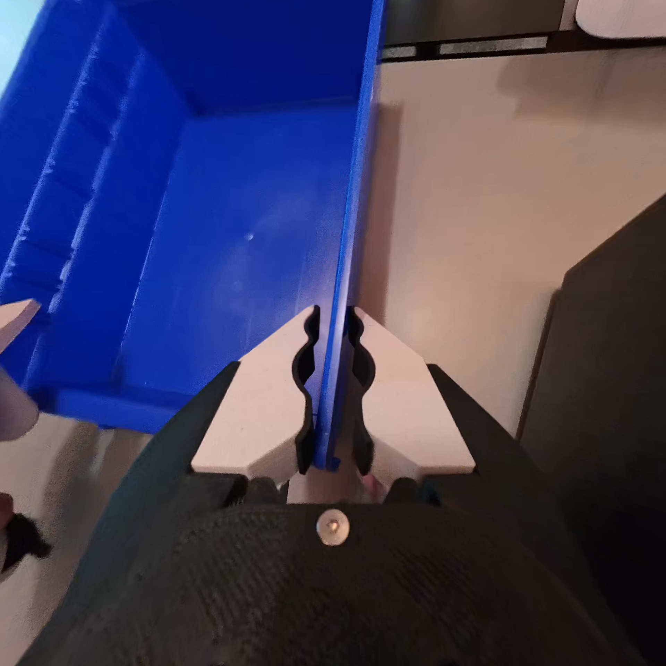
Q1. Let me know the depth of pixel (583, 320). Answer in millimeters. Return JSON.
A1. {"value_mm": 122}

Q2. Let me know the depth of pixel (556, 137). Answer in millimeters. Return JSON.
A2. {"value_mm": 193}

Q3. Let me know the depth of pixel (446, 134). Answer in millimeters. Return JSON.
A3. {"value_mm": 215}

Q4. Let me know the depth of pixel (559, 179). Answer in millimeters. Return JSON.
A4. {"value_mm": 187}

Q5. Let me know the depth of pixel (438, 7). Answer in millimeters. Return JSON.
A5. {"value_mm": 245}

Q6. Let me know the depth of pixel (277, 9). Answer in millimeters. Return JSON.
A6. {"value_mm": 189}

